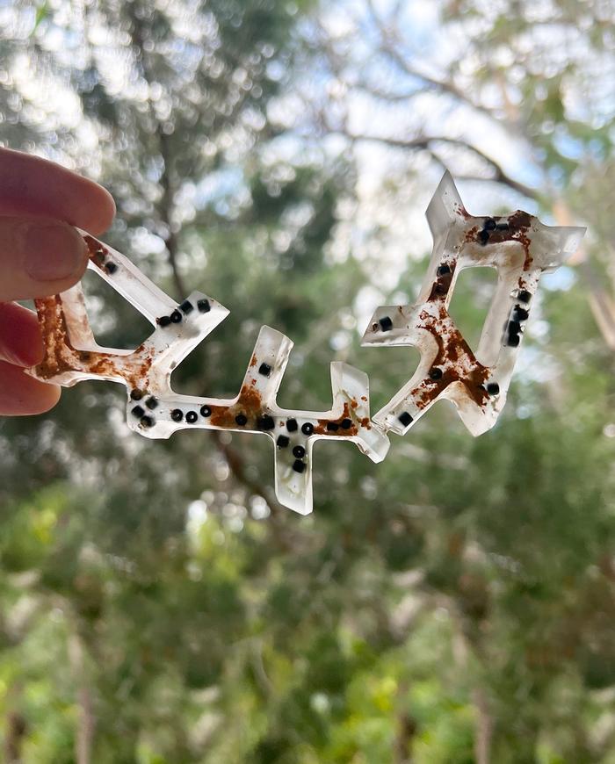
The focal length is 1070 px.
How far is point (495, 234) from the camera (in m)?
0.224
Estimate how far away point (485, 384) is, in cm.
22.4
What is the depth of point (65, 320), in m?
0.232
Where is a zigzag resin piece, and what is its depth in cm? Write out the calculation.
Position in the image: (350, 384)
Edges: (33, 375), (525, 318)
Apparent size = sqrt((525 - 33)**2 + (375 - 318)**2) = 495 px
True size ~ 10.5 cm
Distance from the camera = focal length * true size / apparent size = 1070 * 10.5 / 495 = 22.7 cm
